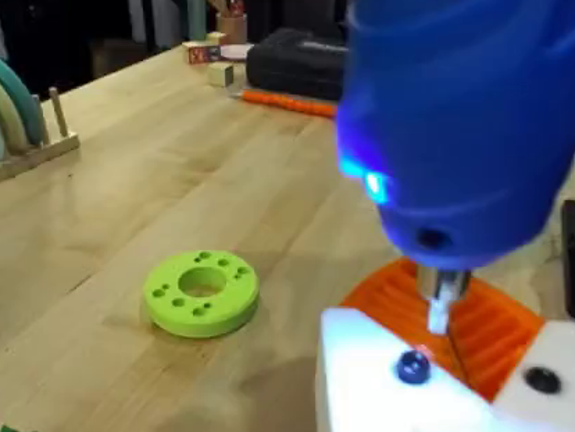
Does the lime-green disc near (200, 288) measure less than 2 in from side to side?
nope
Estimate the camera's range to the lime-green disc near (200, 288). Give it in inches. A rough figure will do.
It's 16 in away.
